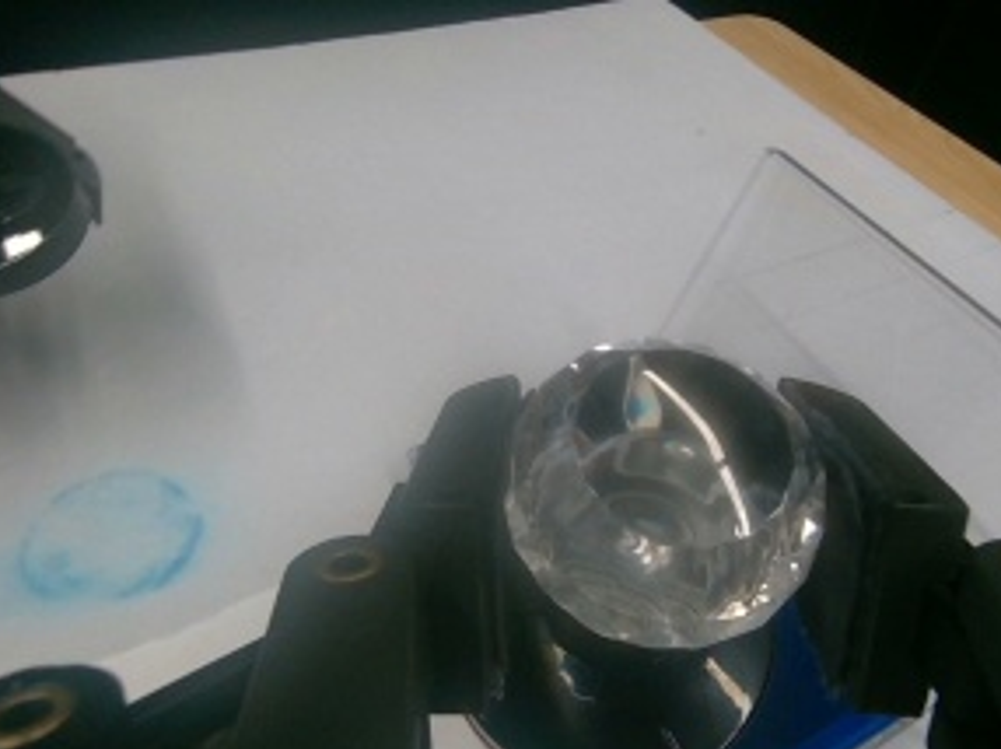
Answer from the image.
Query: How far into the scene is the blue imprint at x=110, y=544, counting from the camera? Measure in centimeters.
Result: 21.7 cm
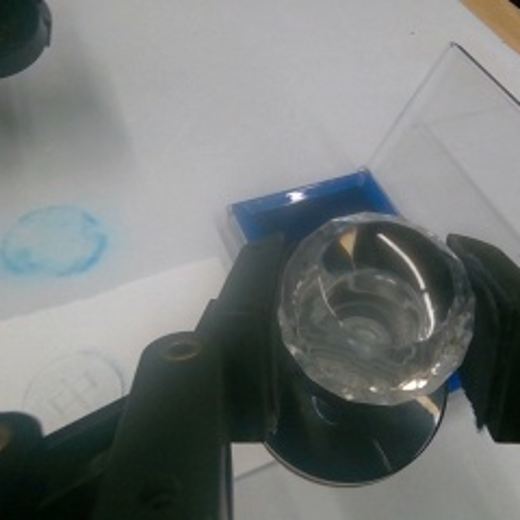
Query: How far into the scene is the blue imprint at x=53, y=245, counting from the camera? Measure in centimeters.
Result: 23.4 cm
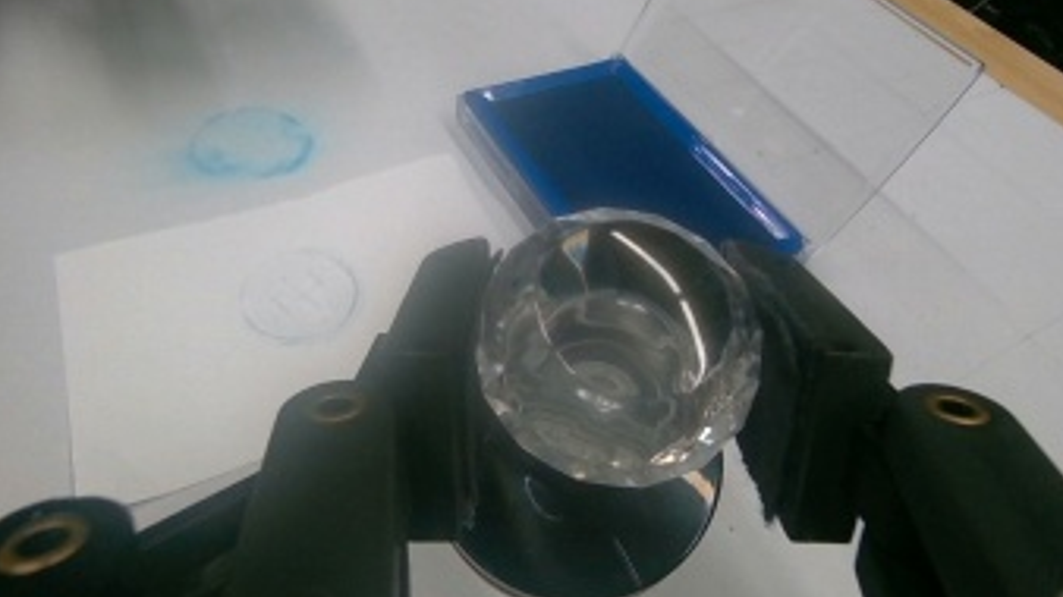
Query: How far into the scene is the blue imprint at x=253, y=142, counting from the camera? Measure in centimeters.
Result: 28.1 cm
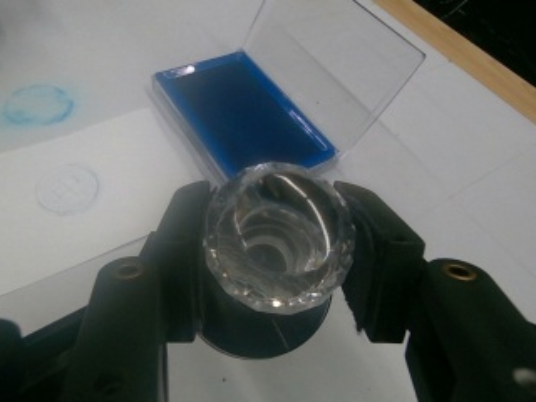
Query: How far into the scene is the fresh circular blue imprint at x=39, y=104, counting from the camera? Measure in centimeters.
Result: 27.4 cm
